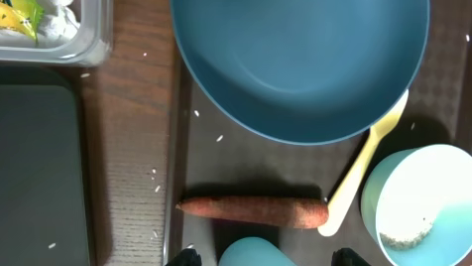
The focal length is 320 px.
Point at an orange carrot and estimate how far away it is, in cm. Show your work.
Location: (297, 213)
Edge pixels: (176, 207), (327, 214)
Size in pixels = √((327 - 176)² + (214 - 207)²) = 151 px
Actual size ≈ 12.8 cm
Depth = focal length × actual size / size in pixels = 320 × 12.8 / 151 = 27.1 cm
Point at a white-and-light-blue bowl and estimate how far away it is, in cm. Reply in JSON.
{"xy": [430, 175], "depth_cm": 32.0}
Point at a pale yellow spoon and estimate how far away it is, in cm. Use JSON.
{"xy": [344, 195], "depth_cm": 30.3}
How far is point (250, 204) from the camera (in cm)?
27.0
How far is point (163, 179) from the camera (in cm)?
27.1
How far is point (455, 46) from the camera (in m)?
0.325
